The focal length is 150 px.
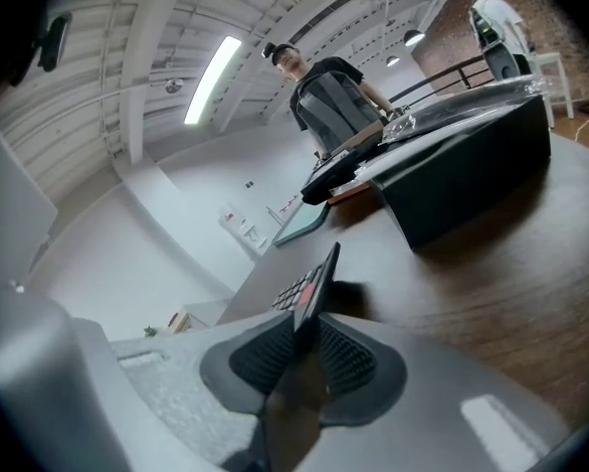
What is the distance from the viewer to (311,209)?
52.9 centimetres

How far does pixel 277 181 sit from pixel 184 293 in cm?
293.6

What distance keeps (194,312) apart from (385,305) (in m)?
2.426

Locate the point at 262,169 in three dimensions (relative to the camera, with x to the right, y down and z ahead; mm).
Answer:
(-740, -1525, 3339)

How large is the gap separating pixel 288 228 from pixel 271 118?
15.460ft

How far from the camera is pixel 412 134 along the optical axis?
156 millimetres

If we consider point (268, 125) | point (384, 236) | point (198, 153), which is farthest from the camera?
point (268, 125)

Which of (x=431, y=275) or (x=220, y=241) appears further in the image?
(x=220, y=241)

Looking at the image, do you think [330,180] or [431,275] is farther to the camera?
[330,180]

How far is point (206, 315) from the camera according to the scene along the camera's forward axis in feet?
6.154

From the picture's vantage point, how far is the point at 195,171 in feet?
7.590

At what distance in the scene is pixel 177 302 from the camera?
1.675 m

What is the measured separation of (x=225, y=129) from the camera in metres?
2.890

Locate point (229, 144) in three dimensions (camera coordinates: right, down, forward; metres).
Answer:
(-1.409, -1.954, 2.892)

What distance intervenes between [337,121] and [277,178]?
3.236 m

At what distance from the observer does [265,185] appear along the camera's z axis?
10.780ft

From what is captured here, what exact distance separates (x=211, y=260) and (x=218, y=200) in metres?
1.124

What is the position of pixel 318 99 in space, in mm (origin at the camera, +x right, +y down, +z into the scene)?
(90, -588, 522)

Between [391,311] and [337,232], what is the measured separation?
0.203 metres

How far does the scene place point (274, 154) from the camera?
12.216 feet

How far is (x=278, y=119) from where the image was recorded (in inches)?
168.59

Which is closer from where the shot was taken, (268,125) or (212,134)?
(212,134)

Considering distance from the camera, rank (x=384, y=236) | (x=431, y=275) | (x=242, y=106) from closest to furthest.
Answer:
(x=431, y=275) → (x=384, y=236) → (x=242, y=106)
